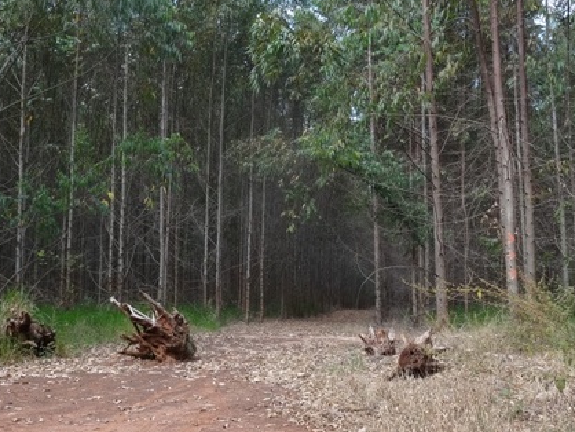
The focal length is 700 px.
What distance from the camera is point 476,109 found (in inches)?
595

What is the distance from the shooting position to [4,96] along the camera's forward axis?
1671 cm

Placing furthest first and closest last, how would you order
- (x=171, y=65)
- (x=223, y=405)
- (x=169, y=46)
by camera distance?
(x=171, y=65) > (x=169, y=46) > (x=223, y=405)

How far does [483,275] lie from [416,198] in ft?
10.5

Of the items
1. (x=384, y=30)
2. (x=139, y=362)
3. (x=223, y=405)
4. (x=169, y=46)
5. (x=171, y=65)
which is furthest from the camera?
(x=171, y=65)

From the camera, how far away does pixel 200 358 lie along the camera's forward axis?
9156 mm

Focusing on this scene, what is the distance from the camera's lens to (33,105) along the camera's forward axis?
1660cm

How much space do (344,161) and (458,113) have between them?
279cm

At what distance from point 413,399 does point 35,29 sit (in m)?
11.3

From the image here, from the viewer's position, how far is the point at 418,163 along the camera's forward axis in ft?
47.8

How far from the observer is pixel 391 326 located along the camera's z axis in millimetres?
14514

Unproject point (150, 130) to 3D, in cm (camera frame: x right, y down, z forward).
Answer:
(-367, -232, 1873)

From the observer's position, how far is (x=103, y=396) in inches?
247

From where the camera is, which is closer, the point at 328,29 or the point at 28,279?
the point at 328,29

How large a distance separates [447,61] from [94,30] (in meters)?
7.27

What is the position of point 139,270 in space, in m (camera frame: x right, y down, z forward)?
(-4.30, 1.56, 20.57)

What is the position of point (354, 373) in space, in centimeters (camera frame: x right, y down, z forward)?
(67, 156, 699)

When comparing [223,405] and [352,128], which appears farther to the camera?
[352,128]

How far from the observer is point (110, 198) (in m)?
13.1

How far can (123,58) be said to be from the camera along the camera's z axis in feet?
52.8

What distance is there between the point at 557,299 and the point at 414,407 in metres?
2.14

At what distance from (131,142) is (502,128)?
23.4ft

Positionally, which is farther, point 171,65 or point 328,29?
point 171,65
